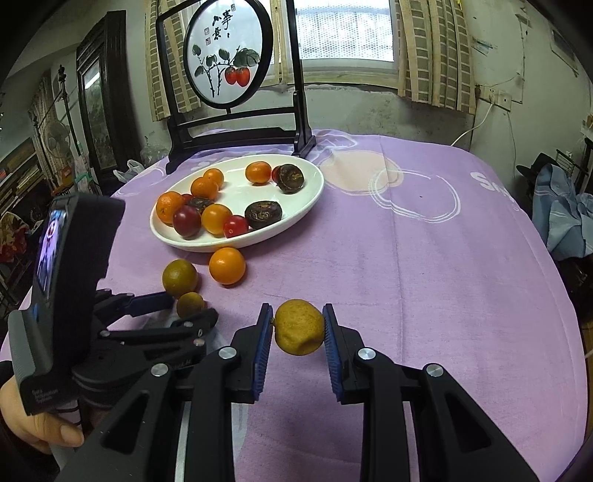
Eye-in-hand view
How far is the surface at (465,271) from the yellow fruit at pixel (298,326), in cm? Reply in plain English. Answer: Measured point to point, the surface at (465,271) and the yellow fruit at pixel (298,326) are 20.0 cm apart.
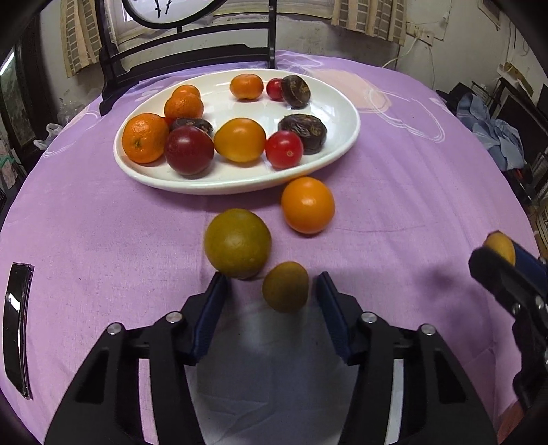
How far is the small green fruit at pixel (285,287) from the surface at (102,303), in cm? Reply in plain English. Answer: Measured point to point, the small green fruit at pixel (285,287) and the surface at (102,303) are 13.0 cm apart.
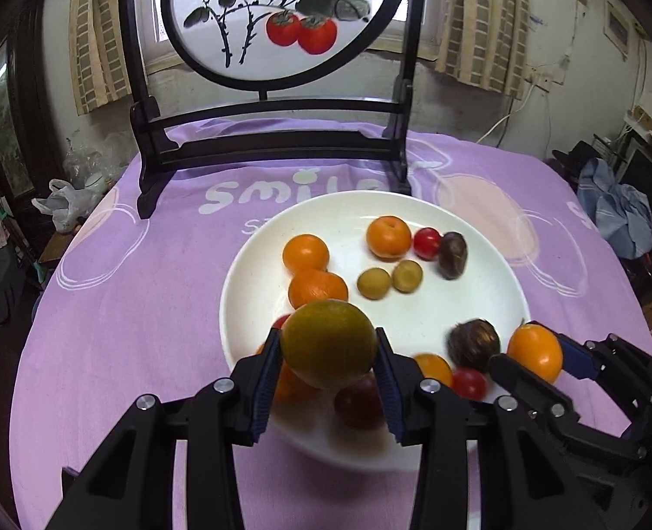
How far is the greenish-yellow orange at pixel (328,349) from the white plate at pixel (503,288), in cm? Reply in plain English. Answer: Measured point to point, the greenish-yellow orange at pixel (328,349) and the white plate at pixel (503,288) are 20.2 cm apart.
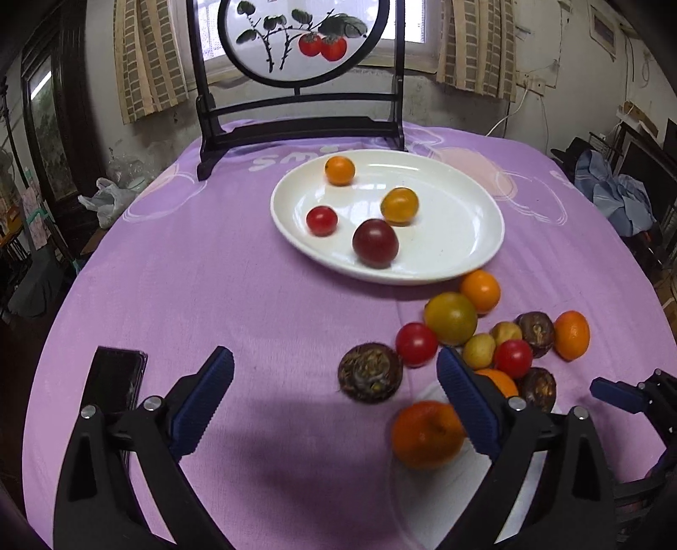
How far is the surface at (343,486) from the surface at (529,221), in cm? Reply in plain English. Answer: Measured point to point, the surface at (343,486) and the surface at (529,221) are 37.0 cm apart.
